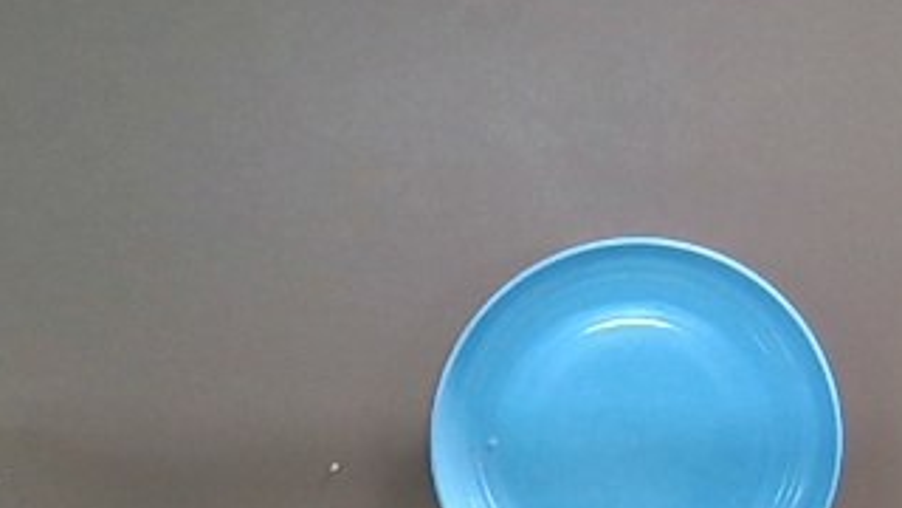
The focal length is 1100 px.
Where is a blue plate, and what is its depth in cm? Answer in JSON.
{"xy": [638, 410], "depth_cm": 54.3}
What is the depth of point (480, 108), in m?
0.528
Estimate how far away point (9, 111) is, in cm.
51.9
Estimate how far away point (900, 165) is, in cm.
53.9
